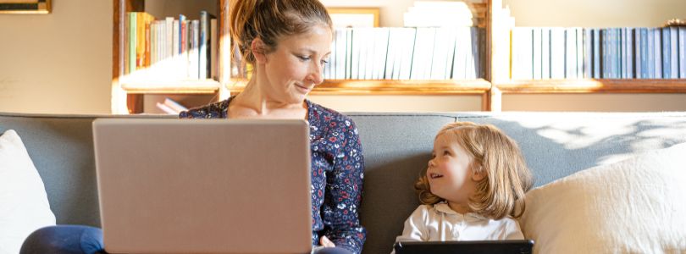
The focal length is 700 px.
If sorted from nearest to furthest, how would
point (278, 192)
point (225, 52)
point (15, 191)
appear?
point (278, 192) < point (15, 191) < point (225, 52)

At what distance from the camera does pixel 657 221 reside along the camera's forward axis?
1319 mm

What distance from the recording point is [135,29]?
2547 millimetres

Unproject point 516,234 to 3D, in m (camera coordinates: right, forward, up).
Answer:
(0.37, 1.48, -0.23)

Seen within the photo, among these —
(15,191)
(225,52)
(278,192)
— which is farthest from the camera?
(225,52)

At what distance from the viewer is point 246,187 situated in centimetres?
96

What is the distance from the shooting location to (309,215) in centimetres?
97

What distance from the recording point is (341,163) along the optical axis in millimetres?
1551

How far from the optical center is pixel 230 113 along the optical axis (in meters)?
1.61

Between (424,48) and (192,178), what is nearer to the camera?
(192,178)

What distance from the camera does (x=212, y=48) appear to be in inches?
101

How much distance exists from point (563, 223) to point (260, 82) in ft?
2.39

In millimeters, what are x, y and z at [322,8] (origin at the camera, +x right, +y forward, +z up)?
(-47, 1571, 267)

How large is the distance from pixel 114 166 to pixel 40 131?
2.86 feet

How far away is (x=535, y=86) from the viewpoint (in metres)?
2.42

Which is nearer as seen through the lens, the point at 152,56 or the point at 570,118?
the point at 570,118

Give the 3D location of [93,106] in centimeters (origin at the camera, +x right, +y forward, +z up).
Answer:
(-103, 288, 9)

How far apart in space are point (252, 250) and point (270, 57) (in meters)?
0.66

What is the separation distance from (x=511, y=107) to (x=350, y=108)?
635 millimetres

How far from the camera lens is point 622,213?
1344mm

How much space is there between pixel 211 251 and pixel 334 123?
2.11ft

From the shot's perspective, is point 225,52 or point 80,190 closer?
point 80,190

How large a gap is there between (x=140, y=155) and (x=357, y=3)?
6.29ft
